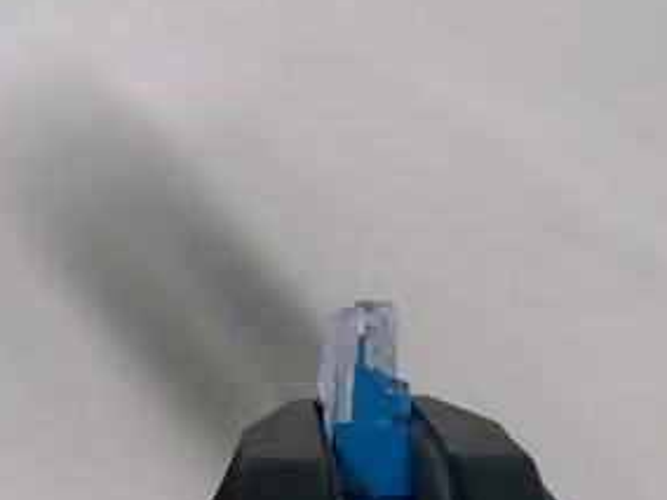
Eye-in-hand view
Input: How far from the camera would you say the surface at (57, 423) is? [cm] Round it. Format: JSON
Output: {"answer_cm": 28}
Input: What is the distance between the camera and the surface at (299, 224)? [cm] Round it. Format: JSON
Output: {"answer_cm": 32}
Input: Give me the range from the camera to the surface at (259, 139). [cm] Round it. Format: JSON
Output: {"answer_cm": 36}
Input: I want to know how far the surface at (574, 214) is from the surface at (151, 287). [cm] Round it. Format: JSON
Output: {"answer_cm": 14}
Input: Estimate, in the real 3D scene, the distance from the surface at (299, 224) to the surface at (99, 400). [cm] Round it. Format: JSON
Output: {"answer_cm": 9}
Input: How far do you reckon the surface at (57, 423) is from the surface at (259, 139)? [cm] Round it. Format: JSON
Output: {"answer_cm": 14}
Input: What is the distance between the camera and the surface at (151, 287)? [cm] Round it. Format: JSON
Output: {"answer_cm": 32}
Input: For this image, determine the depth of the surface at (99, 400). [cm] Round it. Format: JSON
Output: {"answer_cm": 29}
